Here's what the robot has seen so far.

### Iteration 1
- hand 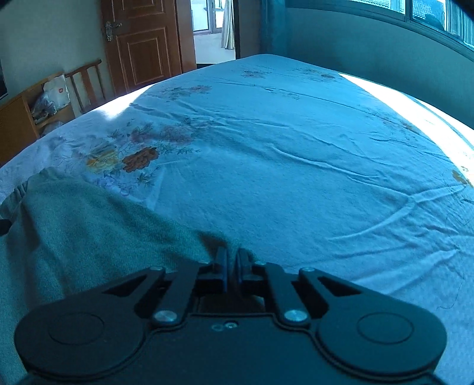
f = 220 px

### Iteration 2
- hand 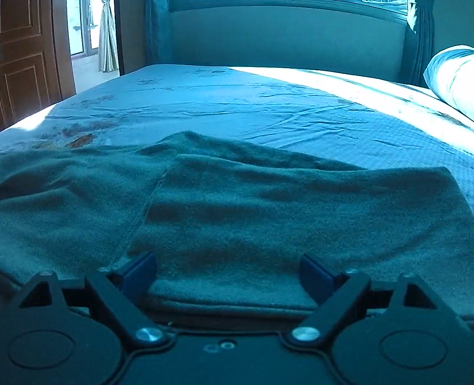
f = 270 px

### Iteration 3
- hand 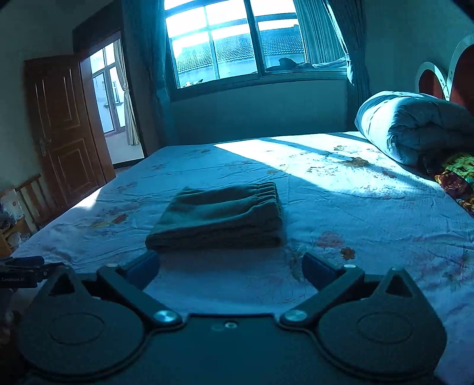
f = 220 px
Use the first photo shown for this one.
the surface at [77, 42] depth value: 112.4 centimetres
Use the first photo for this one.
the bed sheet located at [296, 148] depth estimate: 29.2 centimetres
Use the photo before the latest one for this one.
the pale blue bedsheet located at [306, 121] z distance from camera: 41.7 centimetres
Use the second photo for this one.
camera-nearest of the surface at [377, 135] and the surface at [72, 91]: the surface at [377, 135]
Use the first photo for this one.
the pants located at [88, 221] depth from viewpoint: 18.0 centimetres
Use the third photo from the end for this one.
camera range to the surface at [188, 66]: 201.7 centimetres
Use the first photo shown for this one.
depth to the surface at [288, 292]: 7.0 centimetres
